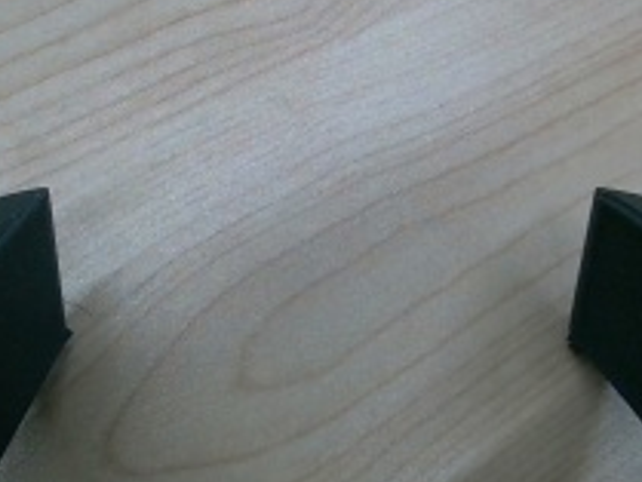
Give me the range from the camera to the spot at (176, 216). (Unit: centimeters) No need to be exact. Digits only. 11
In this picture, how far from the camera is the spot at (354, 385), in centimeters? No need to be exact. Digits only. 10
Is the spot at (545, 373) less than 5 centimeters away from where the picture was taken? No
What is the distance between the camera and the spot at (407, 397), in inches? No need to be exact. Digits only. 4
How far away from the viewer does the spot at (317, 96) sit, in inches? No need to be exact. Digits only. 5
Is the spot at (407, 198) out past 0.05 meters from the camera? Yes
